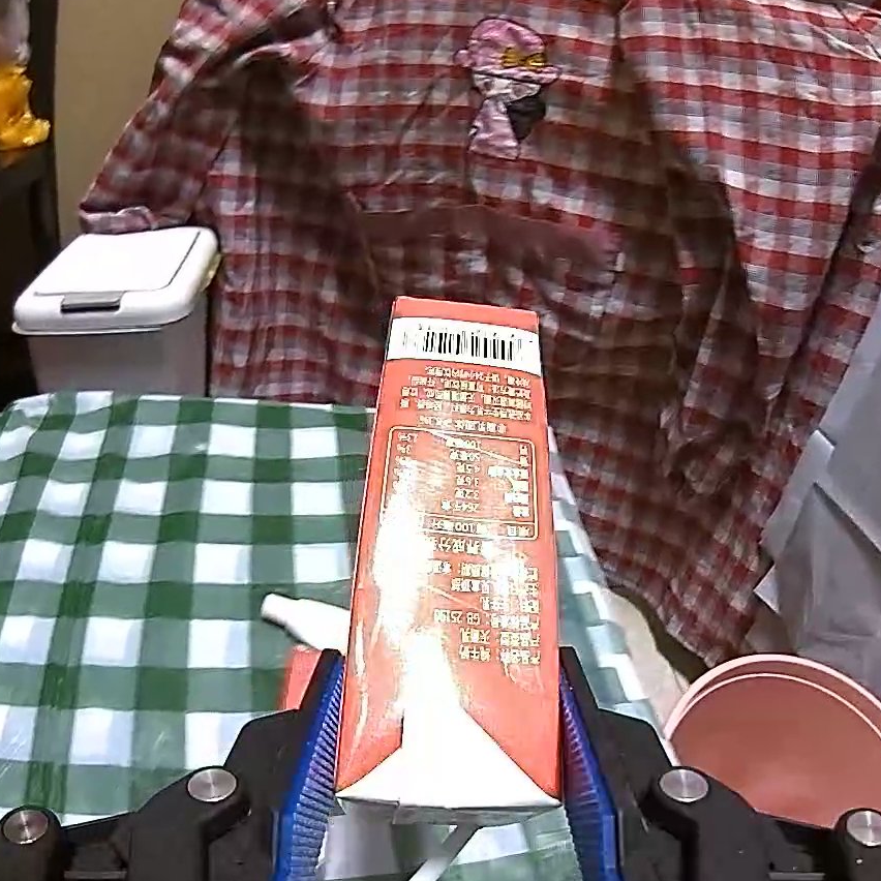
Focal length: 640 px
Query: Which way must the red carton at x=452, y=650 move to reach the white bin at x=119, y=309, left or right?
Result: Left.
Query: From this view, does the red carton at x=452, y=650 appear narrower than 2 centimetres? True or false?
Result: False.
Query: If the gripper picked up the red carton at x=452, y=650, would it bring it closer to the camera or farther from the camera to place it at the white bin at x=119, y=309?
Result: Farther.
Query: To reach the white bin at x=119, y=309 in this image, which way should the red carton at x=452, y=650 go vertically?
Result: Up.
